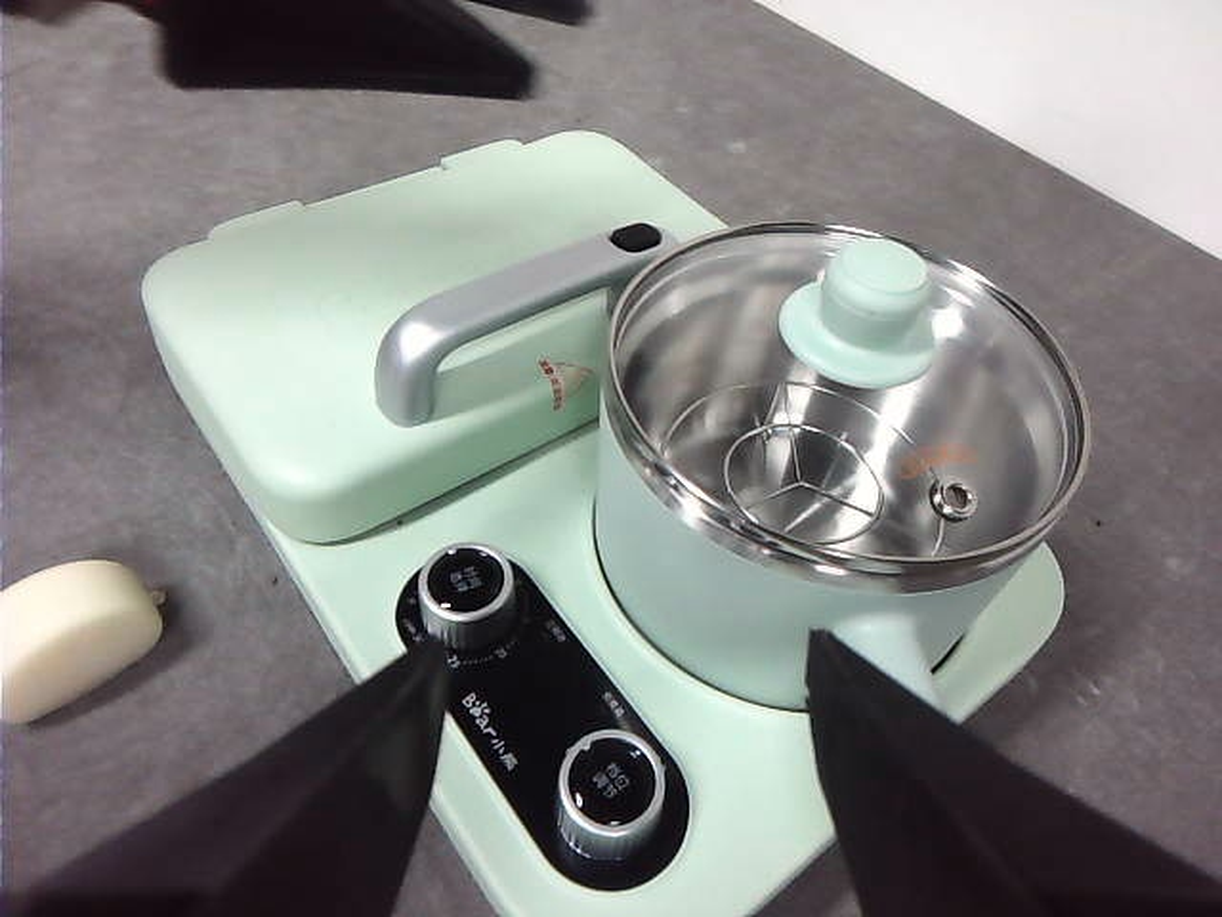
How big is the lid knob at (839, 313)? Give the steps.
Actual size ≈ 4.4 cm
Opposite edges: (781, 313), (930, 313)
Apparent size = 930 - 781 = 149 px
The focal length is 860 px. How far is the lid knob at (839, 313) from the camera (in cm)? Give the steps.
Depth = focal length * actual size / apparent size = 860 * 4.4 / 149 = 25.4 cm
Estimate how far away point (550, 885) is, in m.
0.25
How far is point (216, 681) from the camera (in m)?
0.34
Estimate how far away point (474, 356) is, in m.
0.33
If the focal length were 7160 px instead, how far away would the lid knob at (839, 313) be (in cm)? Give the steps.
Depth = focal length * actual size / apparent size = 7160 * 4.4 / 149 = 211.4 cm
